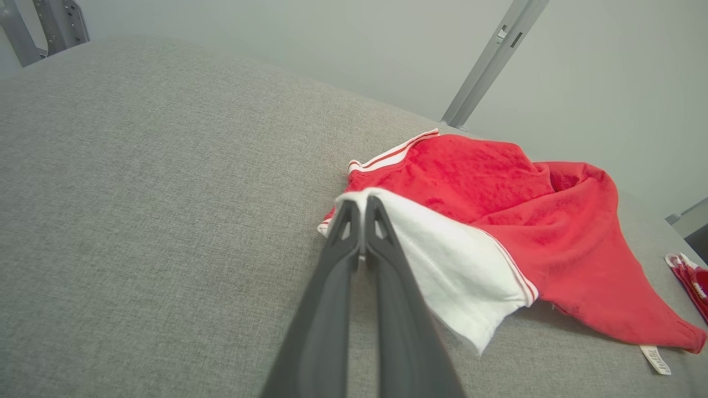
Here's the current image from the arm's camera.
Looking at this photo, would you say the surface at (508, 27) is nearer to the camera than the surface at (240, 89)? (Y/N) N.
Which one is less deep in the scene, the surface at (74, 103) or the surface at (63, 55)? The surface at (74, 103) is the nearer one.
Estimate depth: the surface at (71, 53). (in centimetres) I'd estimate 29.0 centimetres.
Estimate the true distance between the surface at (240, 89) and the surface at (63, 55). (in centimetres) Roughly 20.5 centimetres in a straight line.
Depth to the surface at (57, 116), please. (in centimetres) About 21.5 centimetres from the camera.
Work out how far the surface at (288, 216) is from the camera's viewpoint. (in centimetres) I'd say 21.6 centimetres.
